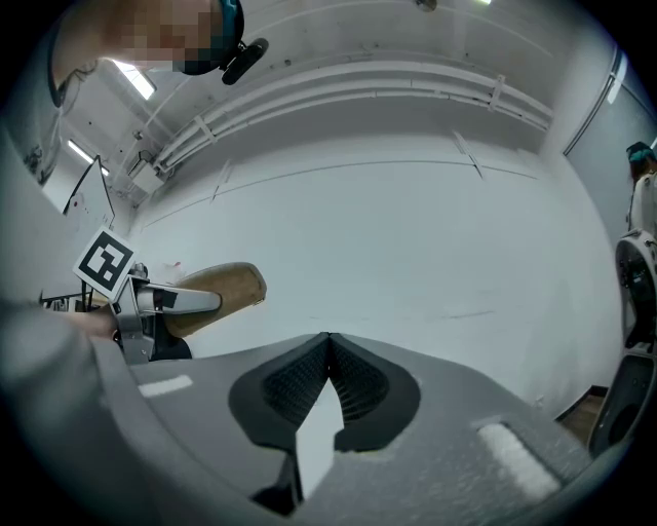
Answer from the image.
please estimate depth for pixel (x=410, y=283)
Use cm.
=> 71.4
Could you tell me how far apart pixel (x=303, y=210) and pixel (x=201, y=187) really are, in cm?
=> 157.0
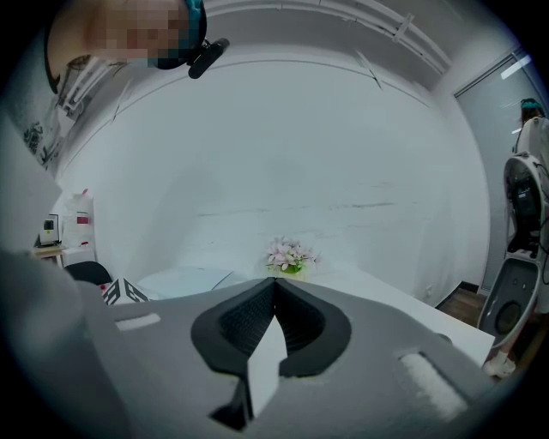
please estimate depth for pixel (x=275, y=253)
Use cm.
=> 44.0
Could you tell me how far apart pixel (x=275, y=253) and pixel (x=347, y=252) really are, in cm?
=> 35.8
